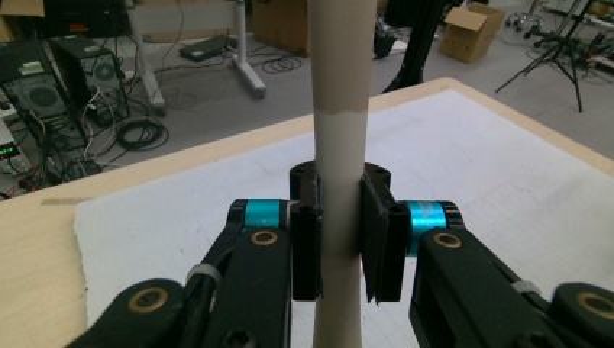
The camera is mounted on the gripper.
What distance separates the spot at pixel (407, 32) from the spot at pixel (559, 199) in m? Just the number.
3.00
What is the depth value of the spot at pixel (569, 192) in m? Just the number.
0.52
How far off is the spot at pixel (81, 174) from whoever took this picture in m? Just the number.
1.26
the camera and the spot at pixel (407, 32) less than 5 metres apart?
yes
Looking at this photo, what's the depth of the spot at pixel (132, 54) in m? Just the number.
2.17
